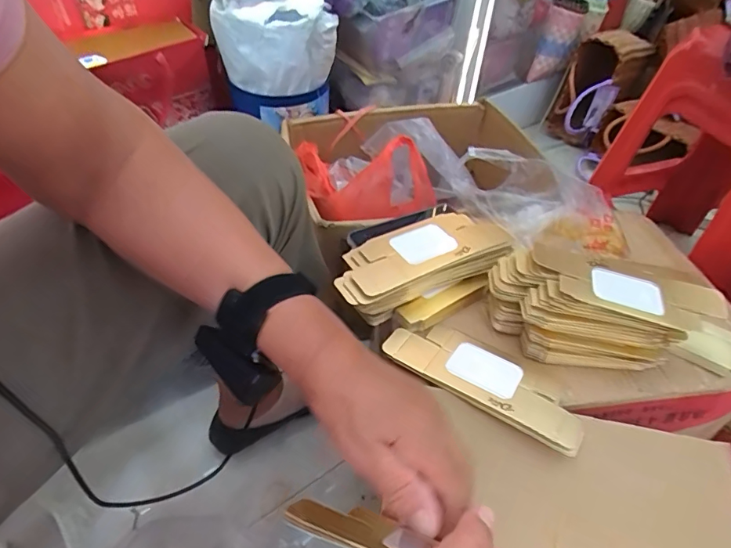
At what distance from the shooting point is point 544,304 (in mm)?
499

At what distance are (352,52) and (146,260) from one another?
89.4 cm

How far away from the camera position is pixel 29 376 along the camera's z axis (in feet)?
1.24

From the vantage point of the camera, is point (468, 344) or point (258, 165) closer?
point (258, 165)

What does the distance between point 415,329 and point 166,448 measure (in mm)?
486

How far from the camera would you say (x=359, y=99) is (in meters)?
1.15

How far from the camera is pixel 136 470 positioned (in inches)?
29.36

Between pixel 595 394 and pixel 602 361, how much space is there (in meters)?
0.04

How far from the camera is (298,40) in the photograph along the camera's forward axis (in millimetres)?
842

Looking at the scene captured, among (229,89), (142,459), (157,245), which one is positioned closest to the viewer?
(157,245)

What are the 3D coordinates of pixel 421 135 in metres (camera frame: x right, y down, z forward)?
(0.090, -0.225, 0.788)

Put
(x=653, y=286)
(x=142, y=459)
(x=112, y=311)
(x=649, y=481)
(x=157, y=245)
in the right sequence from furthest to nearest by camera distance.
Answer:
1. (x=142, y=459)
2. (x=653, y=286)
3. (x=649, y=481)
4. (x=112, y=311)
5. (x=157, y=245)

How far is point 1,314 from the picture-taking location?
14.68 inches

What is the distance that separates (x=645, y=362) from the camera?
0.51m

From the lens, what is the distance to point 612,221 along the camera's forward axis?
630 mm

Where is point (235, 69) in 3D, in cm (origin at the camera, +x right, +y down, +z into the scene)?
(-24.0, -37.8, 89.8)

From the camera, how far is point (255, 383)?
36.1 cm

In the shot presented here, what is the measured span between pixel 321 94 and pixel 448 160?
13.07 inches

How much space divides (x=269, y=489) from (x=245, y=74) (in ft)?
2.33

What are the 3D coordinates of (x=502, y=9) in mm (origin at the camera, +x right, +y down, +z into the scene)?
(354, -682, 1253)

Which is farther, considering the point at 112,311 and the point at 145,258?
the point at 112,311

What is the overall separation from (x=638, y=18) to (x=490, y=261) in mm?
1330

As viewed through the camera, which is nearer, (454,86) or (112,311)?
(112,311)
